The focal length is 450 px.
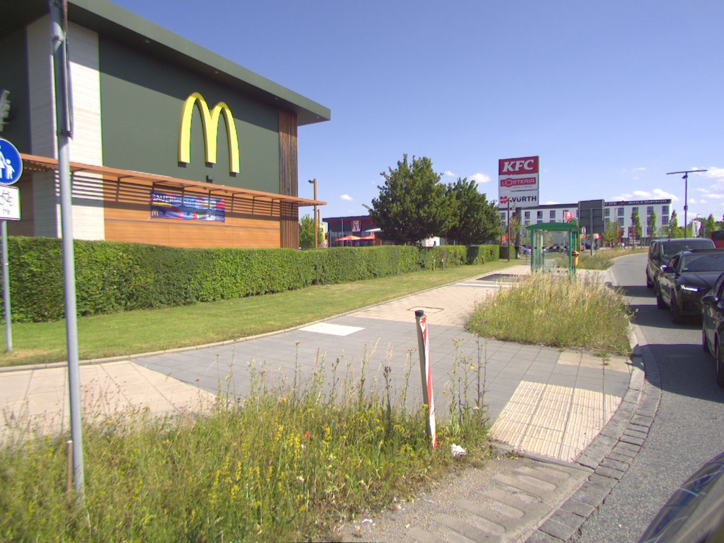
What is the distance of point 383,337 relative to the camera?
26.8 ft

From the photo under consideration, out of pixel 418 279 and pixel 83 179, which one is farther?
pixel 418 279

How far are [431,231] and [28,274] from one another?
20.4 meters

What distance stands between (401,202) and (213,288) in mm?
15852

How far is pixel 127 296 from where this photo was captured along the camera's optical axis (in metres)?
10.4

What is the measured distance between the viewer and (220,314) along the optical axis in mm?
10201

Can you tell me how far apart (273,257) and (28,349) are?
8.32 metres

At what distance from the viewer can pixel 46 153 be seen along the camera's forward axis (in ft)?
46.1

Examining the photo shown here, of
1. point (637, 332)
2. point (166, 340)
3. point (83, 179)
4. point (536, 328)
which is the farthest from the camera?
point (83, 179)

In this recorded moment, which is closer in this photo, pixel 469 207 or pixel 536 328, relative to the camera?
pixel 536 328

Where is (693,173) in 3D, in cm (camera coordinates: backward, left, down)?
(-3722, -2610, -746)

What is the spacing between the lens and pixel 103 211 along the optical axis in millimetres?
15337

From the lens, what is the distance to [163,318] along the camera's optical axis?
9.30m

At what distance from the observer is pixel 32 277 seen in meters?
8.72

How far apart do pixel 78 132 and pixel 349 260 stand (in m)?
15.9

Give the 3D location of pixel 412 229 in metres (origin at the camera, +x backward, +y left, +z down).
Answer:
(-25.59, -2.83, -2.27)

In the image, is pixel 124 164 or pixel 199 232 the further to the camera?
pixel 199 232

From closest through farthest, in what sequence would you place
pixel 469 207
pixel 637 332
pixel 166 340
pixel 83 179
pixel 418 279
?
pixel 166 340 → pixel 637 332 → pixel 83 179 → pixel 418 279 → pixel 469 207

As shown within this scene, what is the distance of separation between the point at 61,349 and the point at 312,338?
12.8ft

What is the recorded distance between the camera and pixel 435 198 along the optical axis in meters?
25.1

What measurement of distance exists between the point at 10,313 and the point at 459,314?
9.62 m

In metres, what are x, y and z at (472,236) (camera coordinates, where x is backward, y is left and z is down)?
(-34.37, -8.25, -2.53)

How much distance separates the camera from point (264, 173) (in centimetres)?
2279
